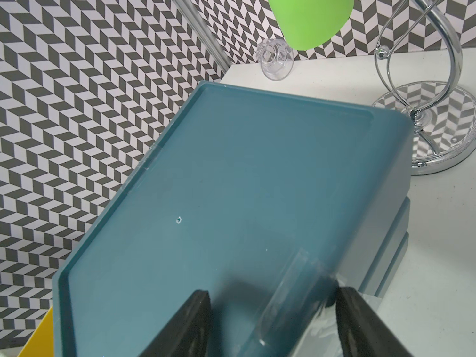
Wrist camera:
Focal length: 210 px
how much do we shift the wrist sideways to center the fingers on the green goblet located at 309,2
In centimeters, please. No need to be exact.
5 cm right

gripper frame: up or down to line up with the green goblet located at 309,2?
up

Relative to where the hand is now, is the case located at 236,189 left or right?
left

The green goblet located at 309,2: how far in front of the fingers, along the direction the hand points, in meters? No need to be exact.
0.20 m

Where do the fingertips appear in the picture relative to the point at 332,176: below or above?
below

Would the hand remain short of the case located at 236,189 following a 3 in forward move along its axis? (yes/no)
no

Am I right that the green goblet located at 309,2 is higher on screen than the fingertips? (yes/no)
yes

